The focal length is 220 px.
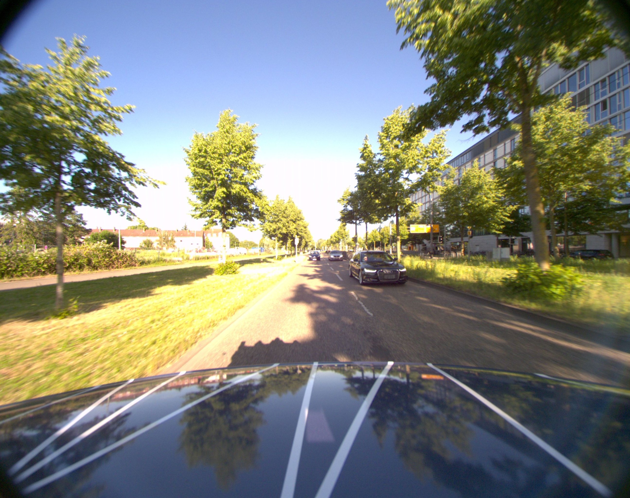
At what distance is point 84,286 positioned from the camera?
10.1 metres

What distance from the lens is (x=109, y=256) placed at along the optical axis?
1787cm

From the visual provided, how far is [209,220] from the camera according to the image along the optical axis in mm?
15749

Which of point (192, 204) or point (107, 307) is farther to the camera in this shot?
point (192, 204)

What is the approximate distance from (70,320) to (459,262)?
2480 cm

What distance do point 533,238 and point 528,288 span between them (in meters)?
1.19

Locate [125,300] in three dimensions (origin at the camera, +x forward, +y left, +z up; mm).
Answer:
(7960, 6861, -1766)

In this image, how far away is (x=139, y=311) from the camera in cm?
649

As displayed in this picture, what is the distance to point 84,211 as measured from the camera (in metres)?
6.17

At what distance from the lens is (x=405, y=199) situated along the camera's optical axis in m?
18.3

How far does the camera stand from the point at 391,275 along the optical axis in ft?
30.7

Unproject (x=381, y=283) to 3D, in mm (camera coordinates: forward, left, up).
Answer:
(10480, -3075, -1516)

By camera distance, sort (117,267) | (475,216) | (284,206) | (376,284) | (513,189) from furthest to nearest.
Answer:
1. (284,206)
2. (475,216)
3. (117,267)
4. (513,189)
5. (376,284)

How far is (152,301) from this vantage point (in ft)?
25.4

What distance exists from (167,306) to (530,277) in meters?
9.94

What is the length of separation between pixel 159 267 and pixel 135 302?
16864 millimetres

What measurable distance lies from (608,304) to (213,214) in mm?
17098

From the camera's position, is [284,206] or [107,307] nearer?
[107,307]

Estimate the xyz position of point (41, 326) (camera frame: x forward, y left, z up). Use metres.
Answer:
(5.22, 6.47, -1.78)

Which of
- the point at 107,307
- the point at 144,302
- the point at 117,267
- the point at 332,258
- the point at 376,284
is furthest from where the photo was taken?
the point at 332,258

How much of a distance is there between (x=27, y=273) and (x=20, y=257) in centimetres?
133

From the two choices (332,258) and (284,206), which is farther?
(284,206)

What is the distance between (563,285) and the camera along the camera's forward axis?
4.93 meters
